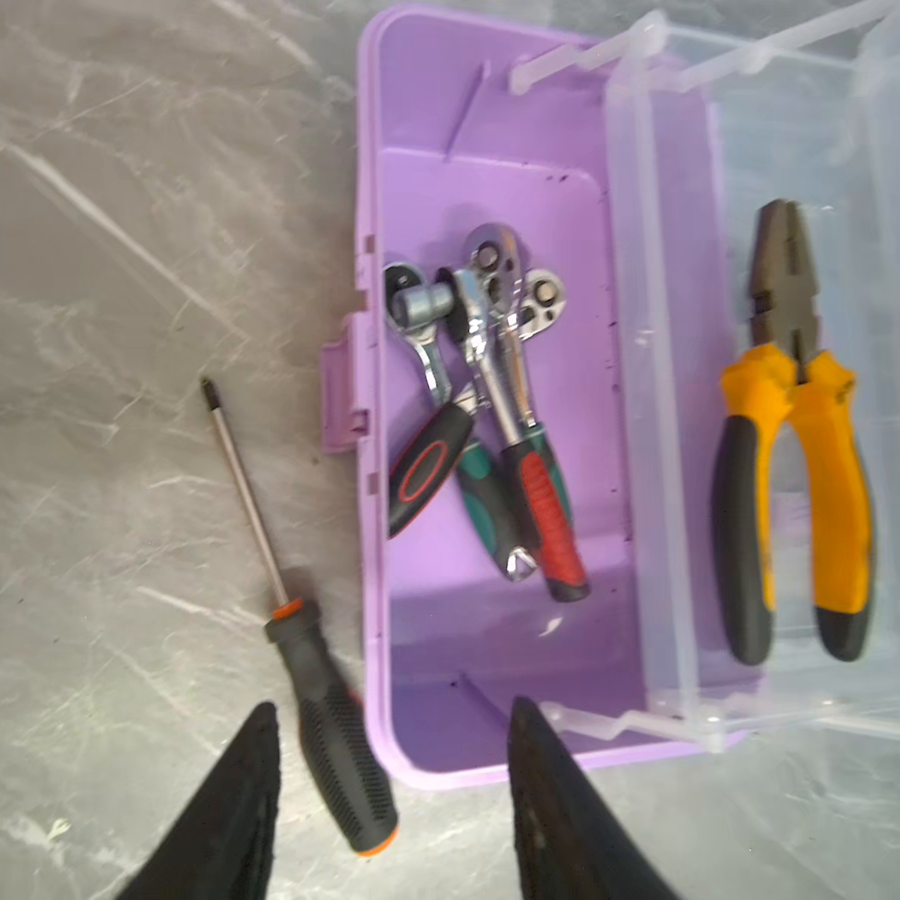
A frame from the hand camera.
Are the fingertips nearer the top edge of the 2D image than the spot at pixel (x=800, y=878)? Yes.
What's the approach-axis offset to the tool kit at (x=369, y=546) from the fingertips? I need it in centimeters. 7.7 cm from the fingertips.
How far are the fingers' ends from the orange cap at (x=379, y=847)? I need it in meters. 0.149 m from the fingertips.
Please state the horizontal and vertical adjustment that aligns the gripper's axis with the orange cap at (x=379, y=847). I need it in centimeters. It's 0.5 cm to the left and 14.0 cm down.
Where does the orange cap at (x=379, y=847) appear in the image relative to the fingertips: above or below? In the image, the orange cap at (x=379, y=847) is below the fingertips.
